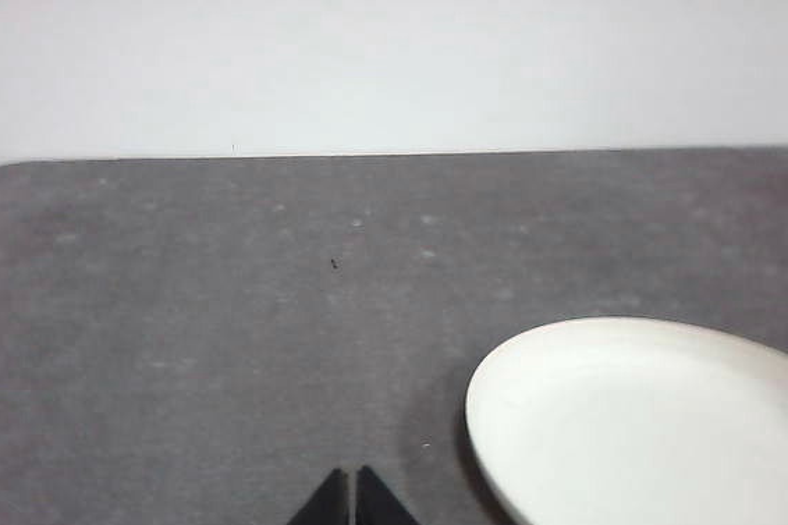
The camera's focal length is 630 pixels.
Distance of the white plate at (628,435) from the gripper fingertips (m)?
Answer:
Approx. 0.239m
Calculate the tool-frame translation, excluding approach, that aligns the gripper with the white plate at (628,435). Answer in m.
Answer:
Right: 0.137m, then down: 0.087m
